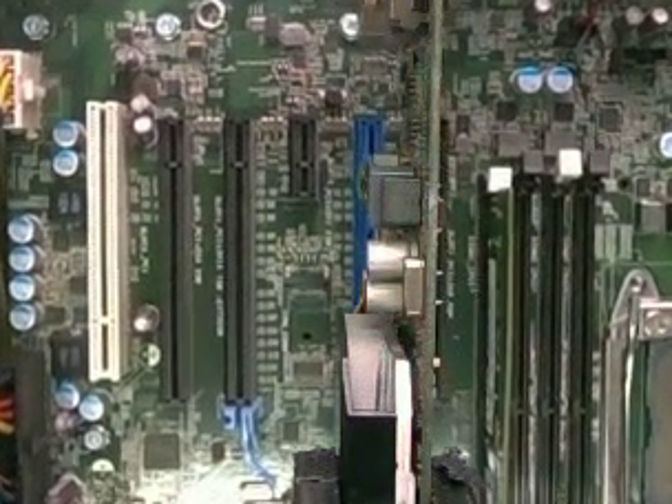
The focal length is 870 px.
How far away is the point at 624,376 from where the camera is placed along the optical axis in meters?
0.278

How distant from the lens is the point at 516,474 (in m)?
0.284

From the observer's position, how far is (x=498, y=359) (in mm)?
282

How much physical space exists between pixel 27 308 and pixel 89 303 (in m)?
0.019

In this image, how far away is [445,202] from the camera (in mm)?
279

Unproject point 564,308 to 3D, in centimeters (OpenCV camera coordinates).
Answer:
(7.4, 1.8, 28.1)

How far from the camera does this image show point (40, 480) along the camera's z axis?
0.900ft

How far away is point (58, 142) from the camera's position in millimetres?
270

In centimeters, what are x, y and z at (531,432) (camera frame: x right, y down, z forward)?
(6.3, 5.8, 28.4)

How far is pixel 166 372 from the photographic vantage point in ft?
0.913

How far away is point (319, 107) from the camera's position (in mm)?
276

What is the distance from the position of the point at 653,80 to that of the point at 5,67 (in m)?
0.199

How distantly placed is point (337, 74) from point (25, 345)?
0.131 metres

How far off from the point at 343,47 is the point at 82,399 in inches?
5.44

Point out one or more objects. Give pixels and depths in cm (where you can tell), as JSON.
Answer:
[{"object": "gpu", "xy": [374, 423]}, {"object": "motherboard", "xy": [301, 67], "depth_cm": 27.5}]
